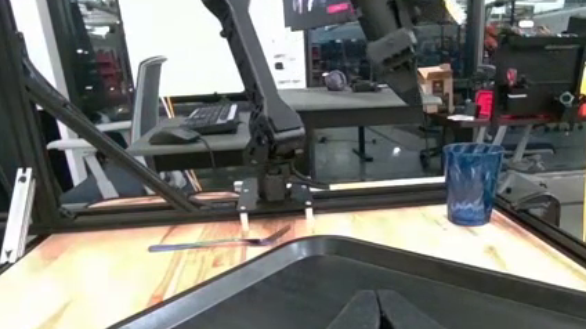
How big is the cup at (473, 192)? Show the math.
Physical size ≈ 12.3 cm
Edge pixels: (473, 143), (473, 224)
Size in the image = 224 - 143 = 81 px
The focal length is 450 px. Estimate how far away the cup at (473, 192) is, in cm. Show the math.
Distance from the camera = focal length * physical size / size in the image = 450 * 12.3 / 81 = 68.3 cm
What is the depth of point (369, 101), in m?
1.179
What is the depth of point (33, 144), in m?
0.655
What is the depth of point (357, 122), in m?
1.118
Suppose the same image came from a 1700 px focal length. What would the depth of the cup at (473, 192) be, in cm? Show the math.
Distance from the camera = focal length * physical size / size in the image = 1700 * 12.3 / 81 = 258.1 cm
